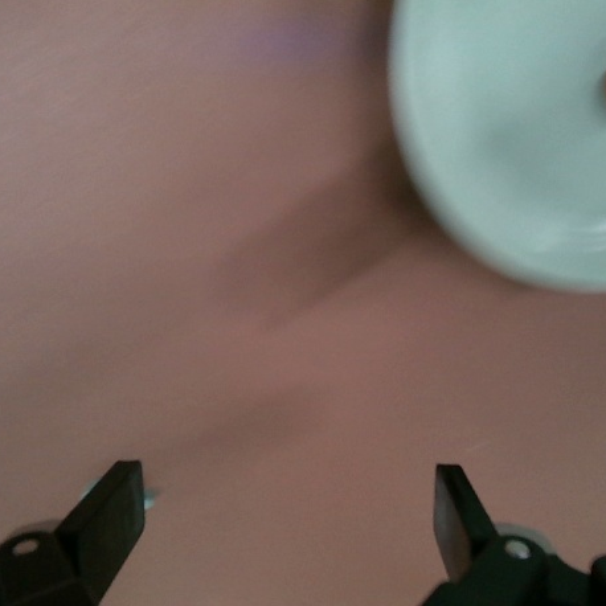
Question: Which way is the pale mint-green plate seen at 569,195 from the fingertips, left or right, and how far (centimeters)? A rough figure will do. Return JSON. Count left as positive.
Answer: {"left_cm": -12}

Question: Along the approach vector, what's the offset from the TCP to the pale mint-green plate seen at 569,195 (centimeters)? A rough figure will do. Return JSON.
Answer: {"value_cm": 7}

